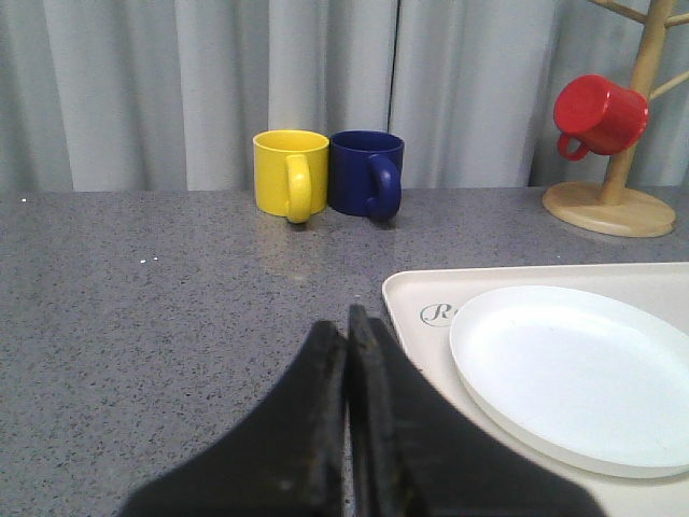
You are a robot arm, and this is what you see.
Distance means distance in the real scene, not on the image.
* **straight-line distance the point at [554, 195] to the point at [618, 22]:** 22.0 centimetres
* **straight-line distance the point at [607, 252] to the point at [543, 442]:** 32.3 centimetres
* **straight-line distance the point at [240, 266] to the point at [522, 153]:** 41.9 centimetres
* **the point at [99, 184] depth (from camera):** 66.5 centimetres
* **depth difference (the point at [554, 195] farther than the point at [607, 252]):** 11.5 centimetres
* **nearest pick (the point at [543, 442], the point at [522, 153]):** The point at [543, 442]
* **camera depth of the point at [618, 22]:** 64.8 centimetres
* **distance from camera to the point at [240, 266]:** 50.9 centimetres
